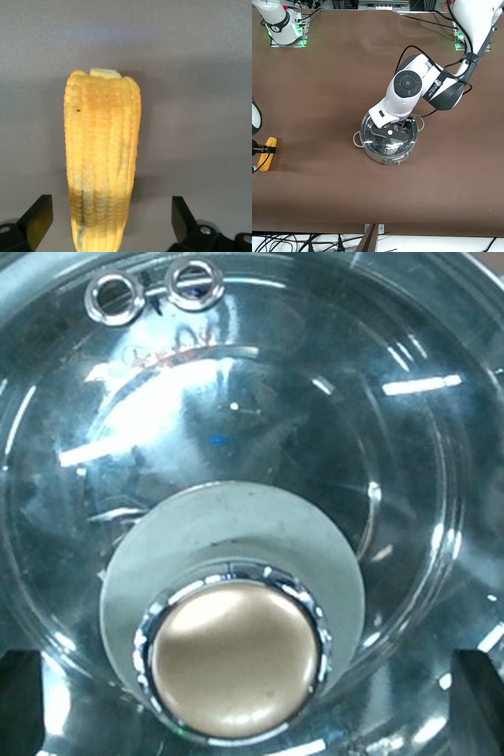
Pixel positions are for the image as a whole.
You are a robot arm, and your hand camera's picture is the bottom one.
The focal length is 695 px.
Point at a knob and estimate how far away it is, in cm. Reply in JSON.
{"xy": [233, 662], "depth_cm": 15.9}
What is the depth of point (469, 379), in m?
0.231
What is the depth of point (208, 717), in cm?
15.8
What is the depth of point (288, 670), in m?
0.160
